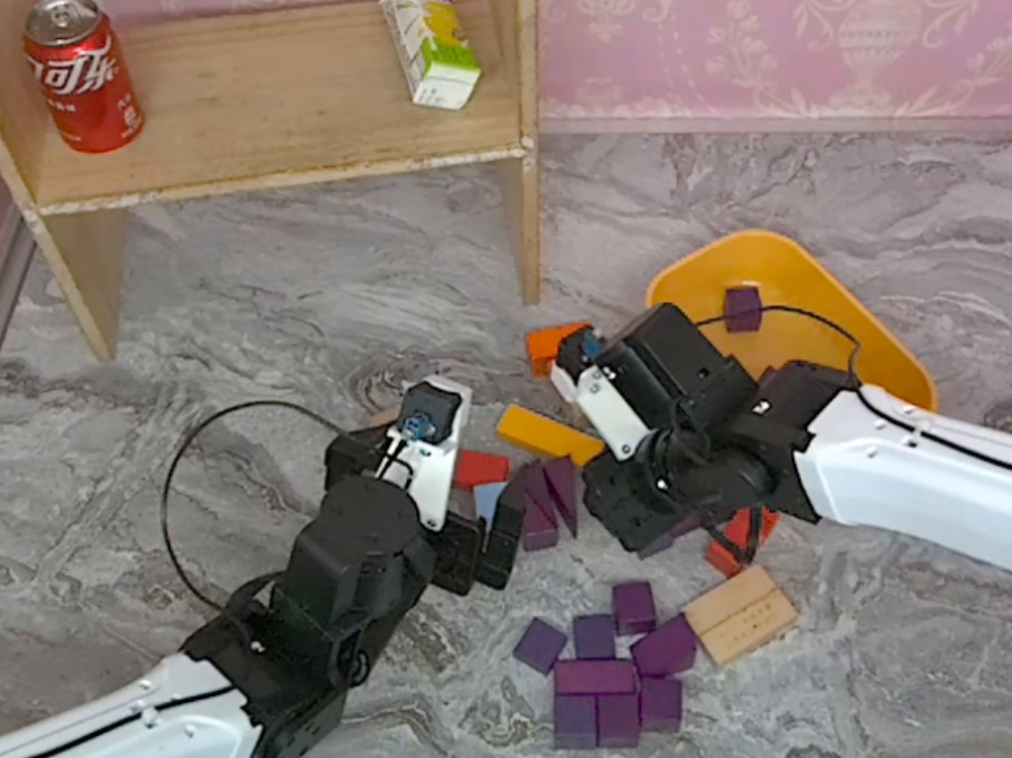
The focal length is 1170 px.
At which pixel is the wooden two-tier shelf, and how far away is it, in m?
(237, 100), 0.959 m
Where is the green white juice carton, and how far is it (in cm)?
(429, 33), 92.4 cm
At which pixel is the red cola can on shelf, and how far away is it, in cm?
(73, 57), 84.0 cm
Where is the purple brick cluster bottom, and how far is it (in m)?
(617, 686), 0.856 m
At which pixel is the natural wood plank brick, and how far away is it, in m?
(733, 620), 0.883 m
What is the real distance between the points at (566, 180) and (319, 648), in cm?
63.2
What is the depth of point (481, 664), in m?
0.880
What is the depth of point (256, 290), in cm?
109.6
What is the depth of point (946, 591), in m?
0.913
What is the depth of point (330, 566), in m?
0.623
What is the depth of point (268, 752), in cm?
61.9
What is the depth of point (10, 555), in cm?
94.1
